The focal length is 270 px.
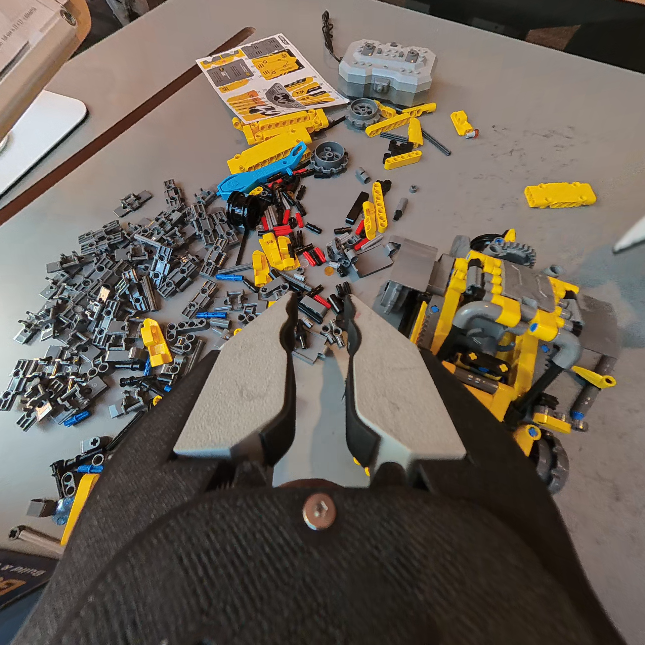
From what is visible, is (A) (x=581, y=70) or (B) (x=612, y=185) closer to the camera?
(B) (x=612, y=185)

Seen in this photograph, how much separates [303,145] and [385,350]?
25.8 cm

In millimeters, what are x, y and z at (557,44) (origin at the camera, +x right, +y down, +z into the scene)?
(320, -379, 368)

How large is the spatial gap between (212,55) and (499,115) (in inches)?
14.84

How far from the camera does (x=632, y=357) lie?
207mm

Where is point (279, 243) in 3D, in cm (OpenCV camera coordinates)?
(-3.9, -7.2, 24.6)

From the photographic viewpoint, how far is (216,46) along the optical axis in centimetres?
37.6

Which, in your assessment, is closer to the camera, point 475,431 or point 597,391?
point 475,431

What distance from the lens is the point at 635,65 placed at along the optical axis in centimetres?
34.1

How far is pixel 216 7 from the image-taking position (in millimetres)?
414

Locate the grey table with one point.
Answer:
[523, 87]

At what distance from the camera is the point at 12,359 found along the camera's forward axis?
218 mm

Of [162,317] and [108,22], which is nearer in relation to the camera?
[162,317]

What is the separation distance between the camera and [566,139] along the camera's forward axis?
0.293 m

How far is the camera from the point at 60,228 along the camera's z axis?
266 mm

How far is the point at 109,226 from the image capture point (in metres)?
0.253

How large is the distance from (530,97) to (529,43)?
0.373 ft

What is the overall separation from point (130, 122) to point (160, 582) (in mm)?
442
